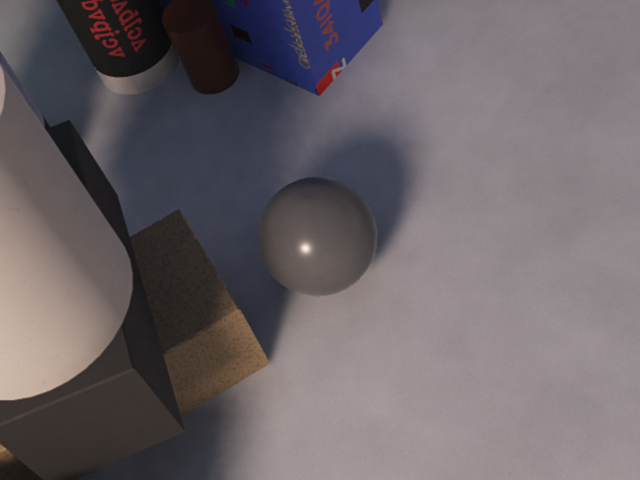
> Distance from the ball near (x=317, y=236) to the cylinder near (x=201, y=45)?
approximately 6.3 inches
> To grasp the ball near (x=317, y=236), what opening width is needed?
approximately 2.2 inches
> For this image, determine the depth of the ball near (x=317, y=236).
approximately 18.0 inches
